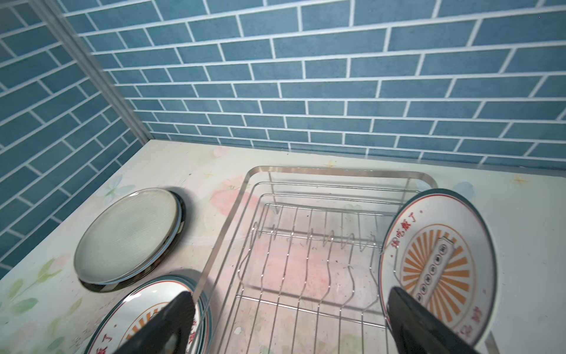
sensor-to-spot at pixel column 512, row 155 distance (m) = 0.43
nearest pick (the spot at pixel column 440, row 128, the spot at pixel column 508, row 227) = spot at pixel column 508, row 227
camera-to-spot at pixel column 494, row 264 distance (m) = 0.16
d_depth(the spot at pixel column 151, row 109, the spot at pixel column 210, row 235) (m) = 0.23
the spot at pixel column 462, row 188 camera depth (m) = 0.41
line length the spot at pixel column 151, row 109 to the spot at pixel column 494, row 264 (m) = 0.85
